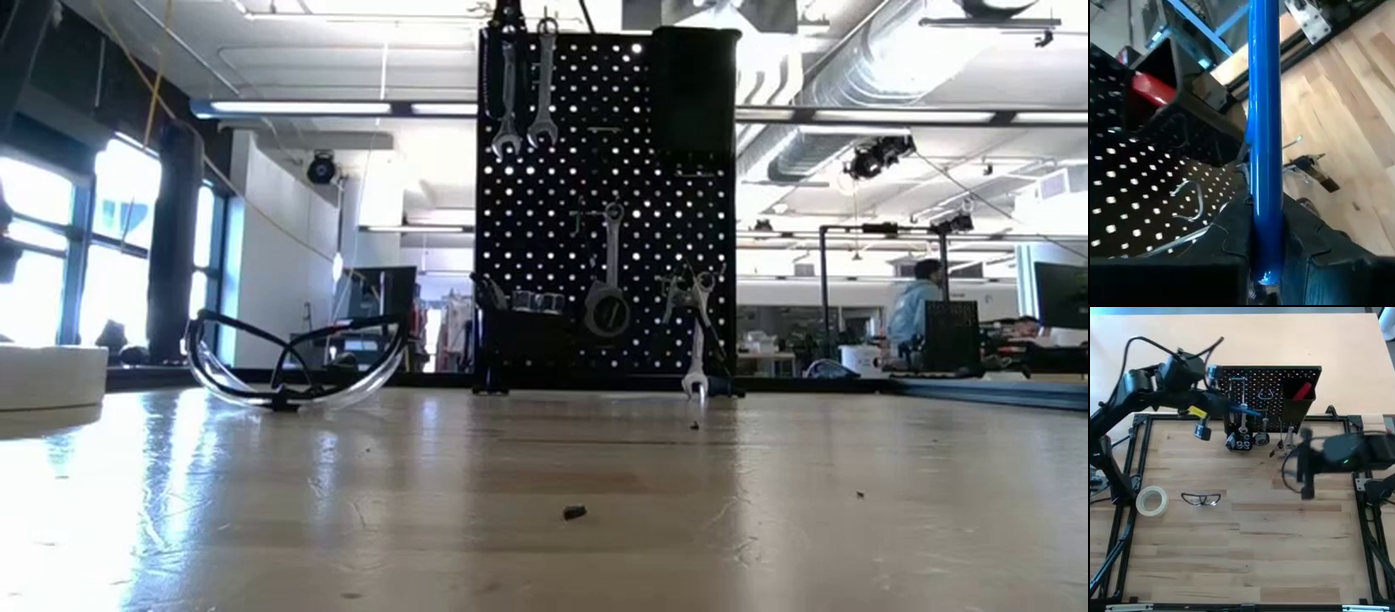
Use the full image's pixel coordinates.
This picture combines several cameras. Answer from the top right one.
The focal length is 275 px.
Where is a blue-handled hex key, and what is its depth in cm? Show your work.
Pixel: (1263, 127)
Edges: (1248, 142), (1281, 141)
Size in pixels = √((1281 − 1248)² + (142 − 141)²) = 33 px
Real size ≈ 1.0 cm
Distance from the camera = focal length × real size / size in pixels = 275 × 1.0 / 33 = 8.3 cm
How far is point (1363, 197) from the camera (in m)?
0.482
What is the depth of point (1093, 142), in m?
0.247
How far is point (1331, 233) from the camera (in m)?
0.069
